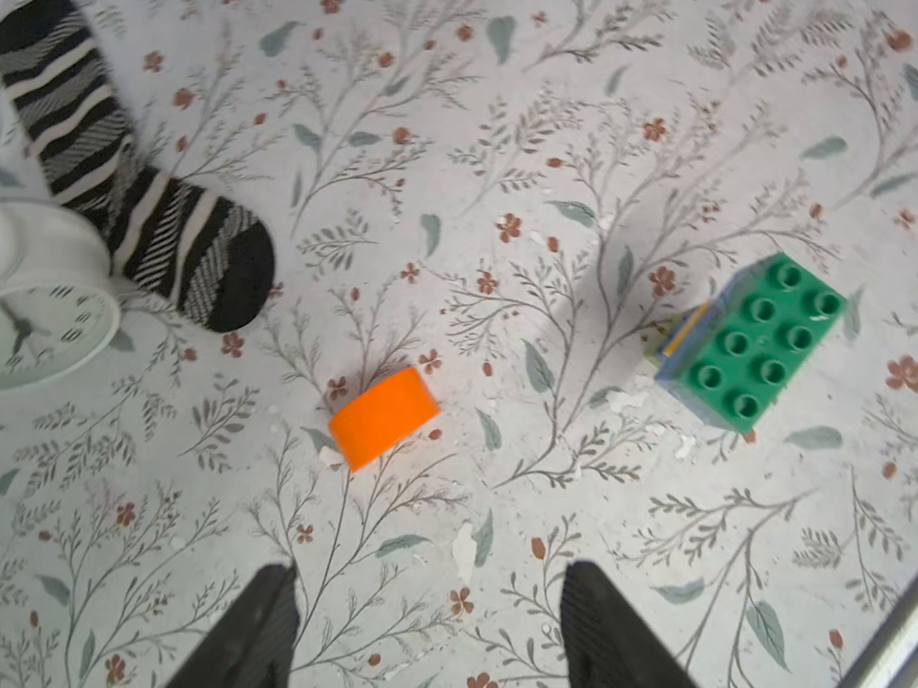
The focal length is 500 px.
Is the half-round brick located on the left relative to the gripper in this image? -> Yes
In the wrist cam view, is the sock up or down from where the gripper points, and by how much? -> Up: 0.8cm
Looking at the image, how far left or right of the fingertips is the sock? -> Left: 22.2cm
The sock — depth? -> 35.3cm
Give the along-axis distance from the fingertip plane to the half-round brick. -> 16.7cm
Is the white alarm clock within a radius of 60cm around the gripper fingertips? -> Yes
